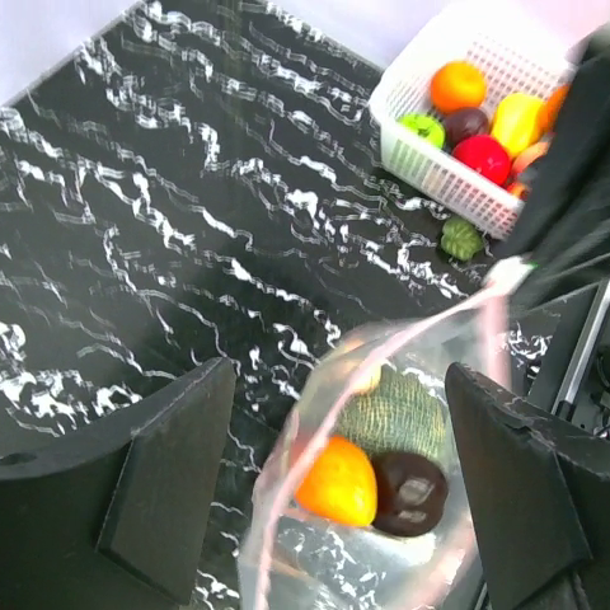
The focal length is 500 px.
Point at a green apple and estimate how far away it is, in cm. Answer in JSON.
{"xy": [425, 126], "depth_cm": 60.3}
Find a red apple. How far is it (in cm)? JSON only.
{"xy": [481, 153], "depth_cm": 59.9}
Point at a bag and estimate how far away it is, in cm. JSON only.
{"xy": [300, 559], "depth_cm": 44.9}
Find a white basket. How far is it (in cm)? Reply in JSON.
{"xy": [517, 56], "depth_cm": 66.8}
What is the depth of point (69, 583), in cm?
6.7
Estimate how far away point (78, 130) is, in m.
0.588
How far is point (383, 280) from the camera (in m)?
0.592
